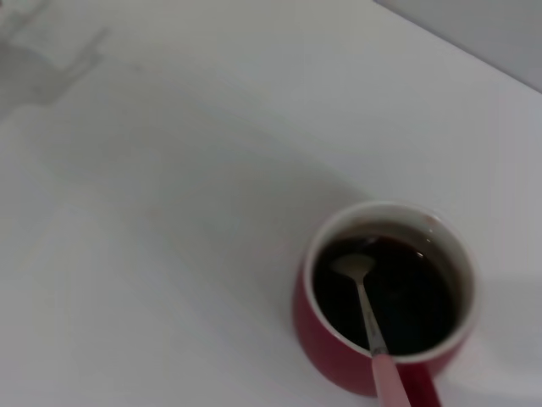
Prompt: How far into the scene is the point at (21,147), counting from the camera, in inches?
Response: 14.7 in

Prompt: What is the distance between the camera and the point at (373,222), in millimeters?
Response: 265 mm

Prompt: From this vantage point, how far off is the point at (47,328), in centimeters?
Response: 31.4 cm

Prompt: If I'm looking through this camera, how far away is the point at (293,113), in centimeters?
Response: 37.7 cm

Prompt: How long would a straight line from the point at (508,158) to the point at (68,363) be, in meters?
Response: 0.311 m

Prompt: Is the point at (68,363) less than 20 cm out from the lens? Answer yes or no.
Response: No

